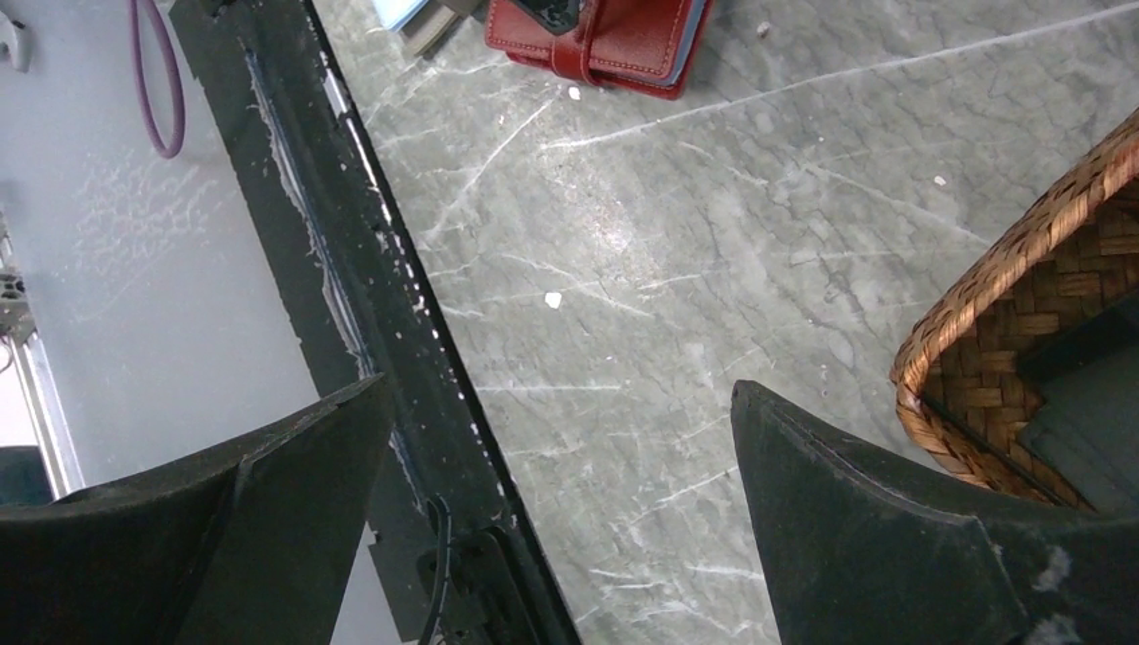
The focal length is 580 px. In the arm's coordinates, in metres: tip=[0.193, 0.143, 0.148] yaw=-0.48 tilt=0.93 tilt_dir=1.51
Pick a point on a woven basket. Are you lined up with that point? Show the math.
Woven basket: at (1057, 269)
Spot straight below the gripper: (713, 346)
Offset right in the picture ≈ 0.126 m
Offset up in the picture ≈ 0.034 m
Picture right, in the arm's axes = (cos(yaw), sin(yaw)) = (cos(-0.48), sin(-0.48)) = (0.887, -0.462)
Picture up, in the arm's axes = (-sin(yaw), cos(yaw)) = (0.462, 0.887)
Move = offset right · picture right + offset up · picture up = 0.126 · (0.887, -0.462) + 0.034 · (0.462, 0.887) = (0.127, -0.028) m
Goal = tip + move = (0.193, 0.143) + (0.127, -0.028) = (0.320, 0.115) m
Length of the move = √(0.127² + (-0.028)²) = 0.130 m
Lined up (within 0.02 m)? 0.130 ≥ 0.02, so no
